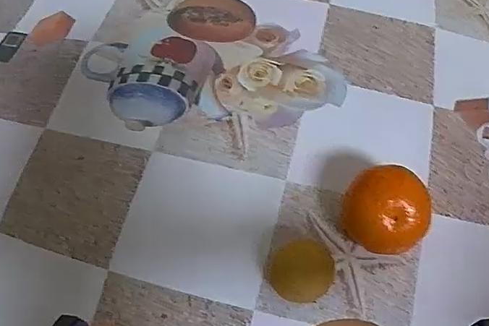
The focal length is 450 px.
Query: Identify the direction, left or right, in which the orange seen at 384,203 must move to be horizontally centred in the picture.
Result: Left
Query: Would the orange seen at 384,203 turn out narrow enough for fingers spreading to 0.7 in? (Y/N)
Result: N
